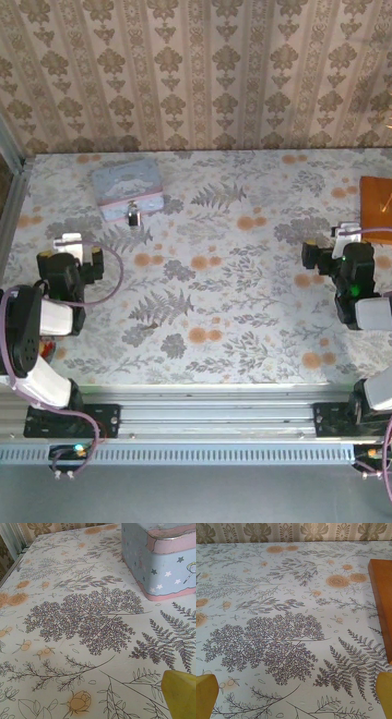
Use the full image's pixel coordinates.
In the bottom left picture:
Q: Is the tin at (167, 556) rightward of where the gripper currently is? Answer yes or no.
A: yes
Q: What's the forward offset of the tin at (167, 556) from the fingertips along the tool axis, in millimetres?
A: 98 millimetres
